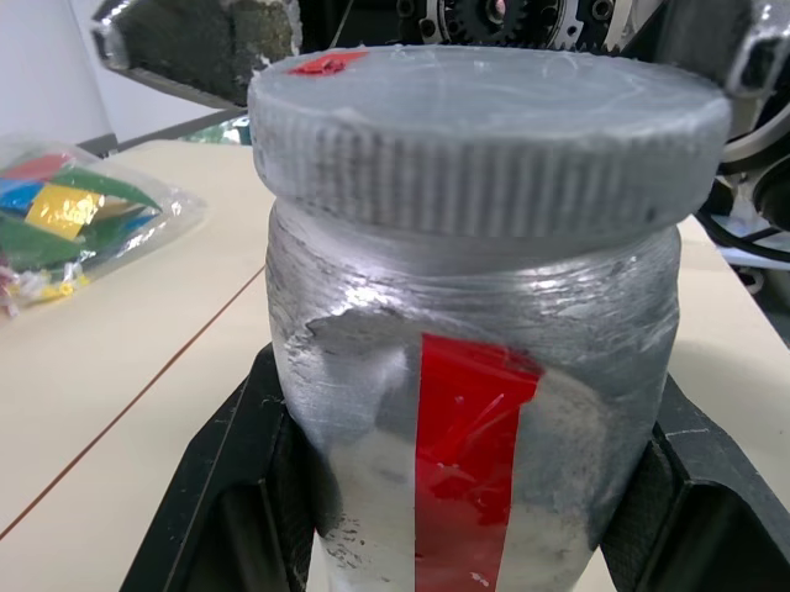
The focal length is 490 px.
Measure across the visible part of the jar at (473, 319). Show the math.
True size ≈ 4.9 cm
Edges: (270, 319), (677, 319)
Apparent size = 677 - 270 = 407 px
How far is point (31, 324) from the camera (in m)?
0.297
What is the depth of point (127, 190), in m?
0.374
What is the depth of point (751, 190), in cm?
23.2
